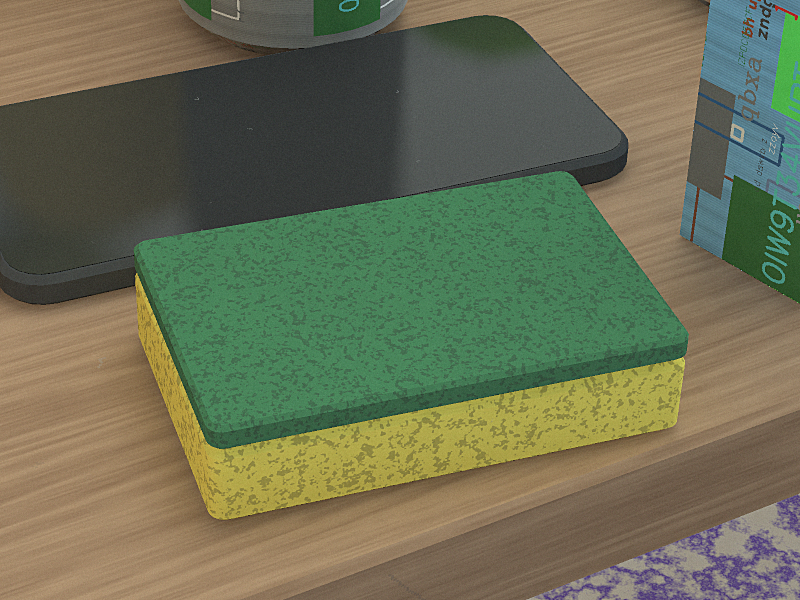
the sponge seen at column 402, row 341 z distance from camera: 0.421m
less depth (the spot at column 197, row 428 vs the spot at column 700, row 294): the spot at column 197, row 428
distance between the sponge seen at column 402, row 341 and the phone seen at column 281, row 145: 0.105m
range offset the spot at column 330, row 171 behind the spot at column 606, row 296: 0.066m
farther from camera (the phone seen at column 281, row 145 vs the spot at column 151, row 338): the phone seen at column 281, row 145
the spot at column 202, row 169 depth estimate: 0.501m
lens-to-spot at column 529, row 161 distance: 0.508m
